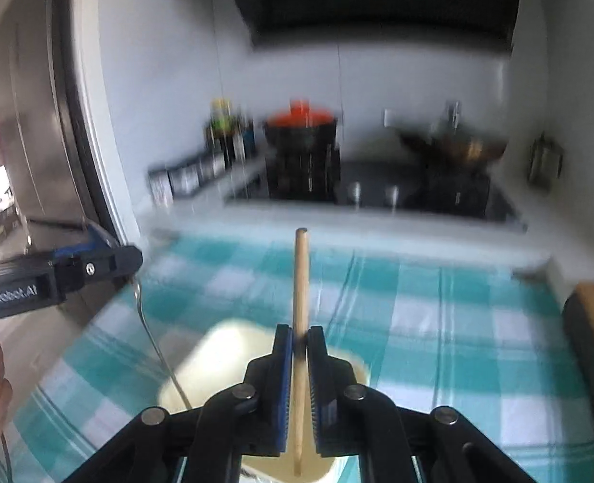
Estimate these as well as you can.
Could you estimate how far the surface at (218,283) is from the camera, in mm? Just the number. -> 549
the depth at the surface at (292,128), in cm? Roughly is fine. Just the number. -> 73
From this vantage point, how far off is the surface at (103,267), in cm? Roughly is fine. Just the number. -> 14
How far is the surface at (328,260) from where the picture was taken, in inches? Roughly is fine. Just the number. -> 23
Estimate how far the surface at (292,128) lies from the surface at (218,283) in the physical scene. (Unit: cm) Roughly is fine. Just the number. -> 44
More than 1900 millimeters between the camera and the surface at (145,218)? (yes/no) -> No.
